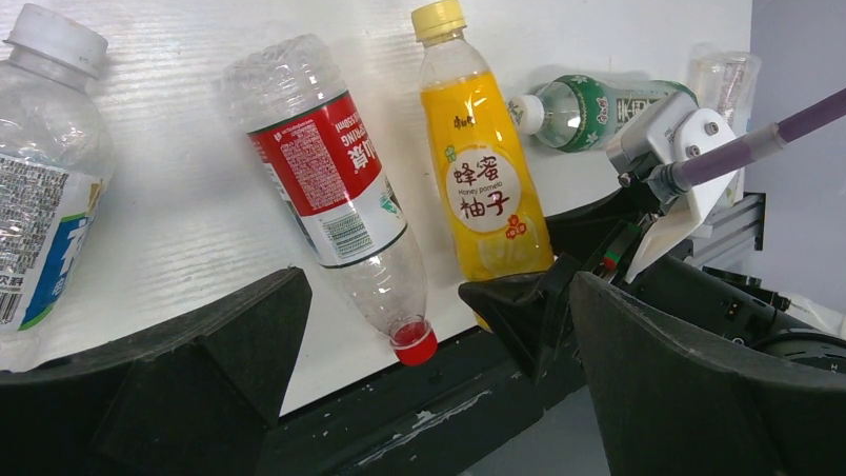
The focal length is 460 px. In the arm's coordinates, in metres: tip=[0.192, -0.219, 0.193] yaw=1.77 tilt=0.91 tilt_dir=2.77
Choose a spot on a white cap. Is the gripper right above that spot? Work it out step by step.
White cap: at (44, 33)
Spot straight below the gripper: (308, 224)
Error right in the image ≈ -0.106 m
Error up in the image ≈ 0.090 m
Image right, in the arm's axes = (cos(yaw), sin(yaw)) = (cos(1.77), sin(1.77)) = (-0.198, 0.980)
Image up, in the arm's axes = (-sin(yaw), cos(yaw)) = (-0.980, -0.198)
Move = error right · image right + error up · image up = -0.106 · (-0.198, 0.980) + 0.090 · (-0.980, -0.198) = (-0.067, -0.122) m
New position = tip + move = (0.192, -0.219) + (-0.067, -0.122) = (0.125, -0.341) m
Distance to move = √((-0.067)² + (-0.122)²) = 0.139 m
Lined up (within 0.02 m)? 0.139 ≥ 0.02, so no
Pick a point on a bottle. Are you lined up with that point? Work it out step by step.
Bottle: at (286, 96)
Spot straight below the gripper: (308, 224)
Error right in the image ≈ -0.012 m
Error up in the image ≈ 0.069 m
Image right, in the arm's axes = (cos(yaw), sin(yaw)) = (cos(1.77), sin(1.77)) = (-0.198, 0.980)
Image up, in the arm's axes = (-sin(yaw), cos(yaw)) = (-0.980, -0.198)
Move = error right · image right + error up · image up = -0.012 · (-0.198, 0.980) + 0.069 · (-0.980, -0.198) = (-0.065, -0.025) m
New position = tip + move = (0.192, -0.219) + (-0.065, -0.025) = (0.127, -0.244) m
Distance to move = √((-0.065)² + (-0.025)²) = 0.070 m
Lined up (within 0.02 m)? 0.070 ≥ 0.02, so no
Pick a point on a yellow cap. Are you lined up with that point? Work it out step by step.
Yellow cap: at (438, 18)
Spot straight below the gripper: (308, 224)
Error right in the image ≈ 0.074 m
Error up in the image ≈ 0.118 m
Image right, in the arm's axes = (cos(yaw), sin(yaw)) = (cos(1.77), sin(1.77)) = (-0.198, 0.980)
Image up, in the arm's axes = (-sin(yaw), cos(yaw)) = (-0.980, -0.198)
Move = error right · image right + error up · image up = 0.074 · (-0.198, 0.980) + 0.118 · (-0.980, -0.198) = (-0.130, 0.049) m
New position = tip + move = (0.192, -0.219) + (-0.130, 0.049) = (0.062, -0.170) m
Distance to move = √((-0.130)² + 0.049²) = 0.139 m
Lined up (within 0.02 m)? 0.139 ≥ 0.02, so no
